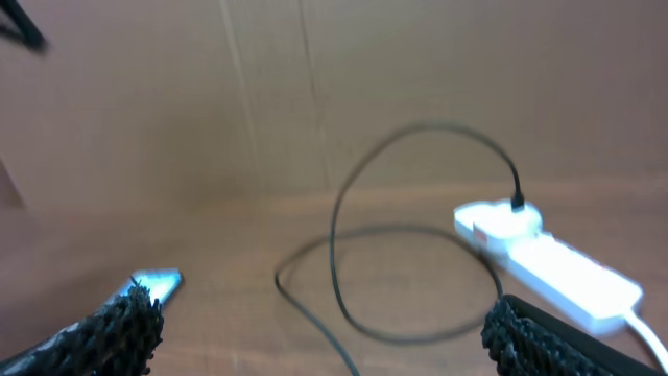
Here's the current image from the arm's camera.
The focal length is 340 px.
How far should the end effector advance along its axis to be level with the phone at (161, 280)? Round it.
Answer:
Moving straight along its axis, the tool tip reaches the level of the phone at (161, 280) after 11 inches.
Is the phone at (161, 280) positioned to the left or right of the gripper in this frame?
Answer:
Relative to the gripper, the phone at (161, 280) is on the left.
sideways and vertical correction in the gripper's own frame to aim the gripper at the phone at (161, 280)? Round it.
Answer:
The sideways and vertical offset from the gripper's axis to the phone at (161, 280) is 9 inches to the left and 9 inches down.
